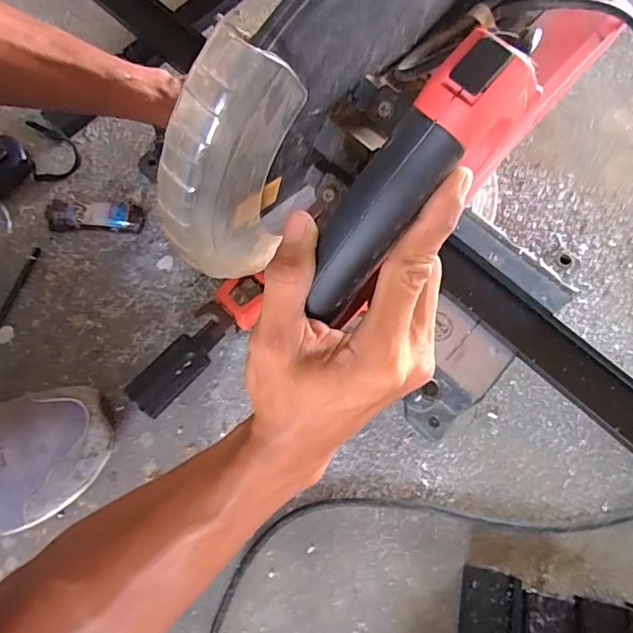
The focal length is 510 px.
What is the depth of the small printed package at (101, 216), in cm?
57.5
